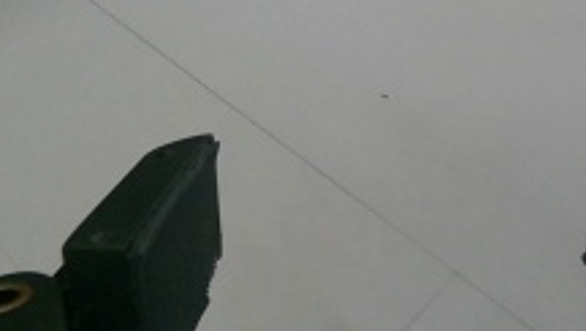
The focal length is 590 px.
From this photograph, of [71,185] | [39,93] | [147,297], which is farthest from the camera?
[39,93]

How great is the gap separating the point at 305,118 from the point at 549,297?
106 millimetres

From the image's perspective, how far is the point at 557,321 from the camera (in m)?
0.164

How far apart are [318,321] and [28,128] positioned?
13.9cm

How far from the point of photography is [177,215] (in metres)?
0.082

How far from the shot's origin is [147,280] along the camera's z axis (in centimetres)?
7.2

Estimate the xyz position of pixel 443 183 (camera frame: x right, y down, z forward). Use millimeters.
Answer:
(52, 6, 198)

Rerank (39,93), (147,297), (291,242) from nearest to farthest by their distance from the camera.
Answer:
1. (147,297)
2. (291,242)
3. (39,93)

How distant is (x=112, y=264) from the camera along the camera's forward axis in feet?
0.228

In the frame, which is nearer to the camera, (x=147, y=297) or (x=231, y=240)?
(x=147, y=297)

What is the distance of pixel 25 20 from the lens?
0.281 m

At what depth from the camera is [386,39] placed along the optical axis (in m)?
0.247

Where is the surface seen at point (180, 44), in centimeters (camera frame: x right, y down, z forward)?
(-4.8, -5.2, 25.8)

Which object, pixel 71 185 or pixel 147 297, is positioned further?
pixel 71 185

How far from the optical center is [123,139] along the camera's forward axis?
228mm

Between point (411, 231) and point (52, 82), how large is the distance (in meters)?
0.160

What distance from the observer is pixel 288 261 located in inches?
7.38

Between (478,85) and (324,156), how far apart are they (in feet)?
0.225

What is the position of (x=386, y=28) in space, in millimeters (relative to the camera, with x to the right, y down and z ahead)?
(41, -59, 251)

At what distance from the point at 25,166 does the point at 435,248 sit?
0.491 feet

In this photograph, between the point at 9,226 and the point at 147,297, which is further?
the point at 9,226

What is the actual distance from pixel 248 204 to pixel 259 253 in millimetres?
20

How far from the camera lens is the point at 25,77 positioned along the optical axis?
0.256 meters
